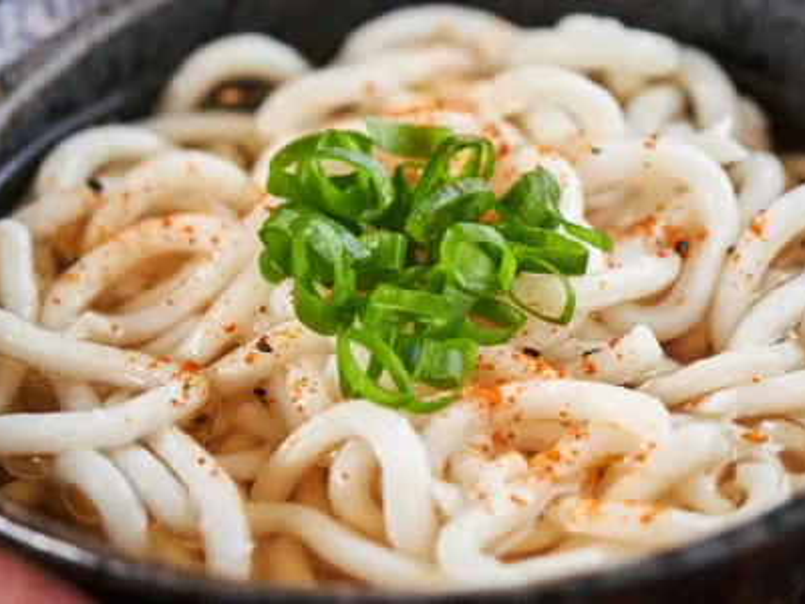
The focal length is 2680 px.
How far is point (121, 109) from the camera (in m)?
0.45
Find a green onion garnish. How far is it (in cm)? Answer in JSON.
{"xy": [415, 254], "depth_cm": 40.8}
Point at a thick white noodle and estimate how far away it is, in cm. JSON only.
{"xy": [75, 425], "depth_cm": 38.6}
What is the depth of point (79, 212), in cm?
43.0
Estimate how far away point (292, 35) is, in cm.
46.6
